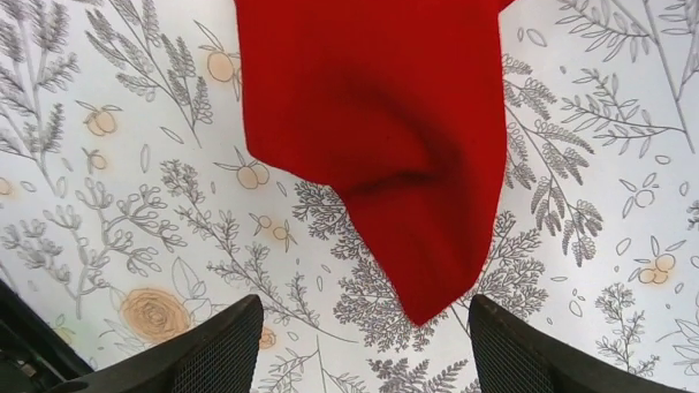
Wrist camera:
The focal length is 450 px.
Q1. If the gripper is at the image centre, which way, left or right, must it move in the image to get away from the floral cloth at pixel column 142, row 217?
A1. Right.

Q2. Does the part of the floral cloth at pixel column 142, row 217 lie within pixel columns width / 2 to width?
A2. No.

